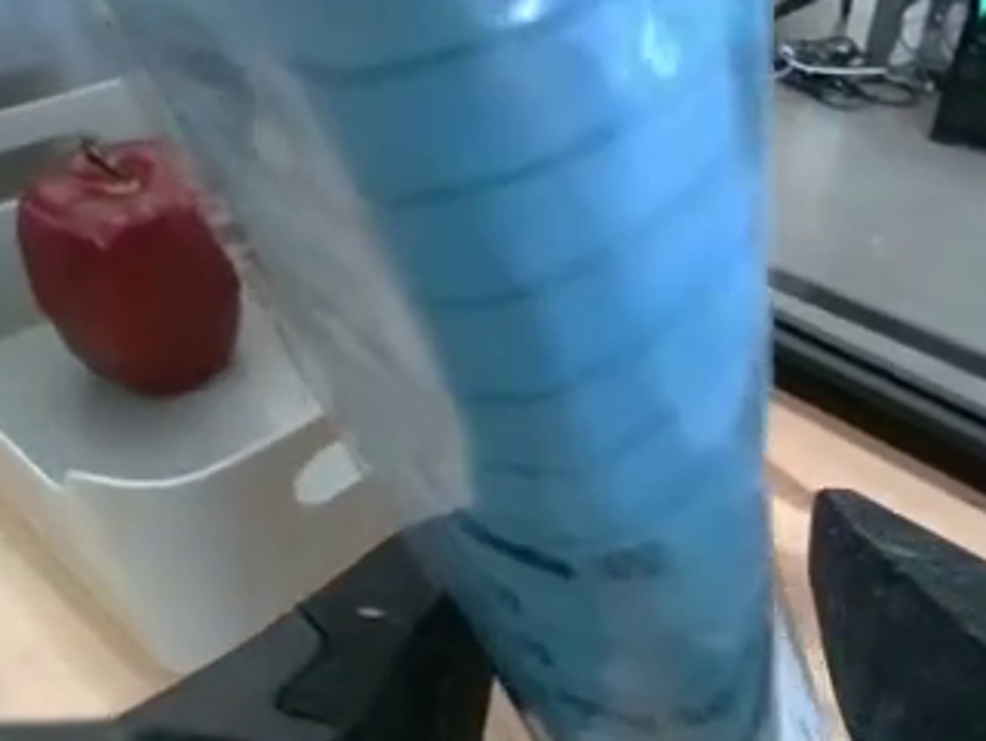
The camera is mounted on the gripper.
(1) the red apple at (x=133, y=278) less than 10 centimeters from the end effector fingertips
Reply YES or NO.
Solution: NO
